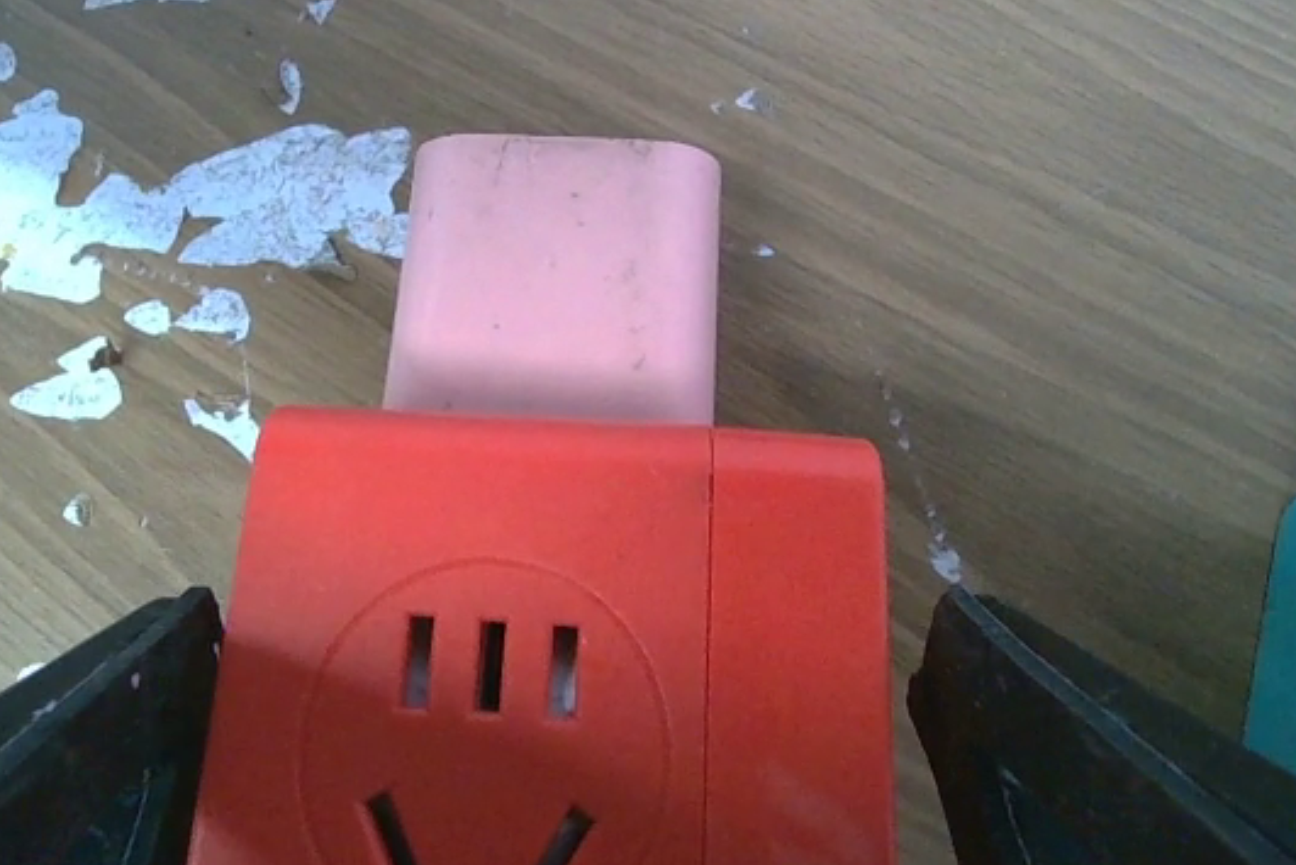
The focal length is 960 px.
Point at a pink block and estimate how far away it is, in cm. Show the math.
Position in the image: (559, 278)
Edge pixels: (404, 269), (715, 285)
Span in the image = √((715 − 404)² + (285 − 269)²) = 311 px
Actual span ≈ 4.0 cm
Distance = focal length × actual span / span in the image = 960 × 4.0 / 311 = 12.3 cm
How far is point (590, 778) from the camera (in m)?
0.078
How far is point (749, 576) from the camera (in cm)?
8.3
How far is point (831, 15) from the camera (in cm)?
17.0
